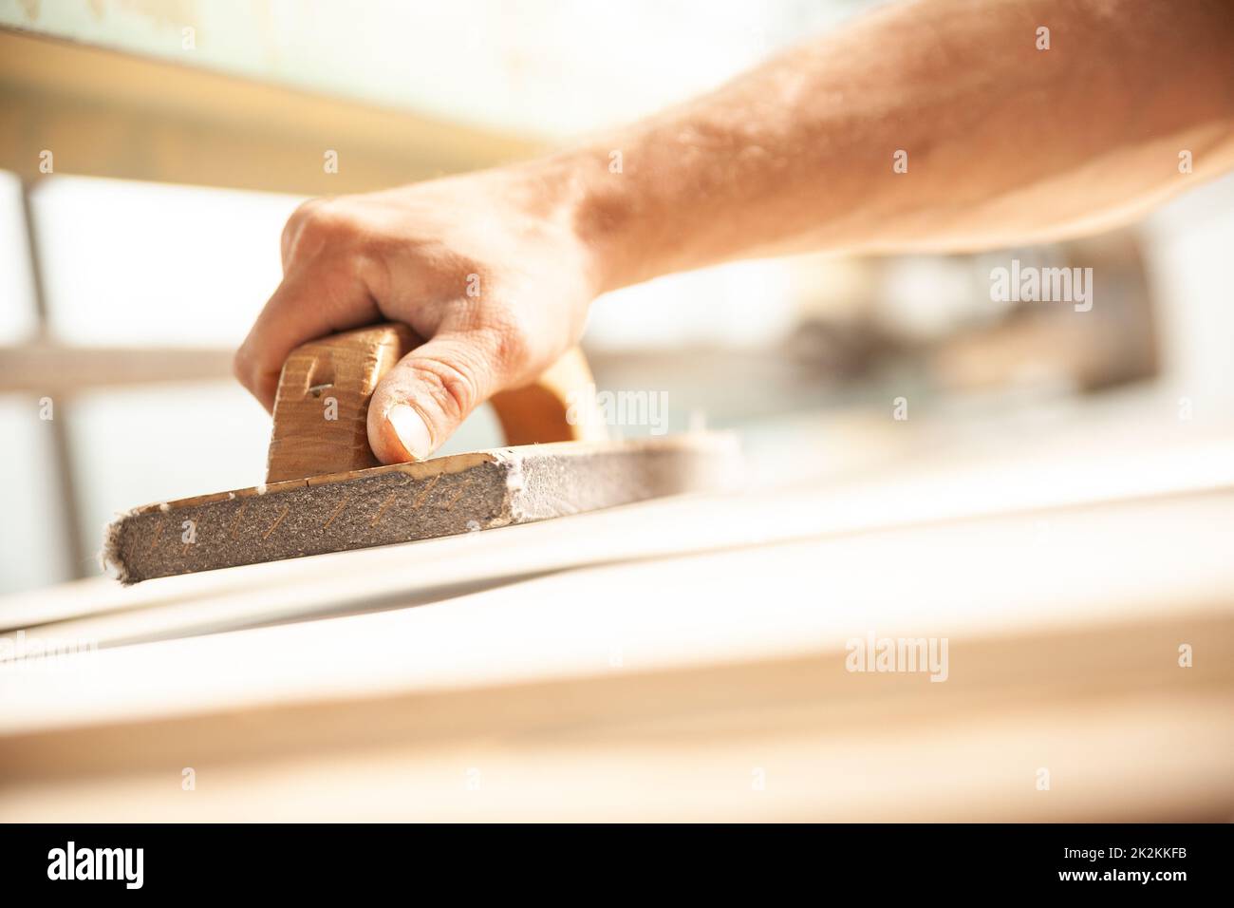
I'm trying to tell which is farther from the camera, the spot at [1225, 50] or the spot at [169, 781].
The spot at [1225, 50]
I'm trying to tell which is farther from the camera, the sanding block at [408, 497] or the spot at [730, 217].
The spot at [730, 217]
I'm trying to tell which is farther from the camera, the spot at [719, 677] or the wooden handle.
The wooden handle
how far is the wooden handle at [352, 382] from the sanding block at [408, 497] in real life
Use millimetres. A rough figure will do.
Around 52 millimetres
